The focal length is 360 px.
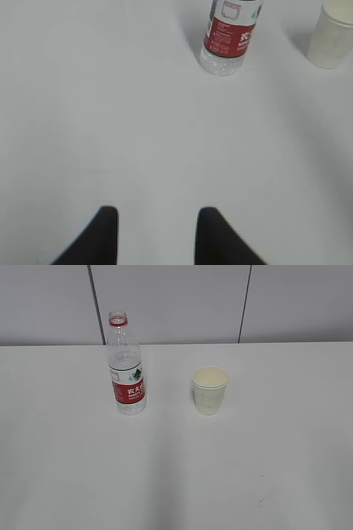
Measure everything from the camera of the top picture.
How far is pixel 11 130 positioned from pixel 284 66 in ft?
1.251

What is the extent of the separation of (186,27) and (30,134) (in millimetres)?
304

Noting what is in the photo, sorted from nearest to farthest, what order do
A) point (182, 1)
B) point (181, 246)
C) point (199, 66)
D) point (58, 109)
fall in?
point (181, 246), point (58, 109), point (199, 66), point (182, 1)

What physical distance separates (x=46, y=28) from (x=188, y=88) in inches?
9.37

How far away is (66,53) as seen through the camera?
503mm

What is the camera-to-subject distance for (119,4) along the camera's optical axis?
0.600 metres

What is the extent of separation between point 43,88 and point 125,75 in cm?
10.7

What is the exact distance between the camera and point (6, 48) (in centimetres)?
49.4

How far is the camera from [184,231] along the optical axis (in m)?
0.350

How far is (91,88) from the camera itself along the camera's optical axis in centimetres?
46.4

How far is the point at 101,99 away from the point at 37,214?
16.8cm

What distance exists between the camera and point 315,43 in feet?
1.740

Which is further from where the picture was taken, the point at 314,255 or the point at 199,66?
the point at 199,66

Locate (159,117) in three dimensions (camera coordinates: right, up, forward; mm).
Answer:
(-21, 18, 444)

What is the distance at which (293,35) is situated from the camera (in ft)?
1.948

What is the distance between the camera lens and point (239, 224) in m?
0.363

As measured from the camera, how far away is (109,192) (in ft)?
1.204

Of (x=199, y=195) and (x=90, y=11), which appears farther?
(x=90, y=11)

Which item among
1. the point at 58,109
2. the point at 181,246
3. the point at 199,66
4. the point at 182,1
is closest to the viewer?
the point at 181,246

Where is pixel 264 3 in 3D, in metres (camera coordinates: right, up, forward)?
(0.155, 0.228, 0.653)

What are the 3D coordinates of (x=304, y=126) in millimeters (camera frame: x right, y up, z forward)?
(158, 7, 462)

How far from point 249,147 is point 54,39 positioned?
1.043ft

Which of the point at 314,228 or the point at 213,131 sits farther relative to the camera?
the point at 213,131
